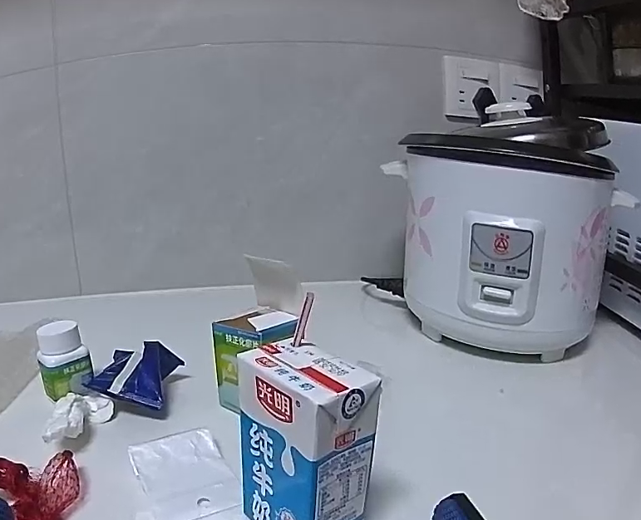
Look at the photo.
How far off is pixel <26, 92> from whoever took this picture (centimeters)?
59

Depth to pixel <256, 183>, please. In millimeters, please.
677

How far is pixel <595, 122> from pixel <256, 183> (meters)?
0.43

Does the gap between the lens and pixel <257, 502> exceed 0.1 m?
Yes.

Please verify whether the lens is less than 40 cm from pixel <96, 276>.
No.

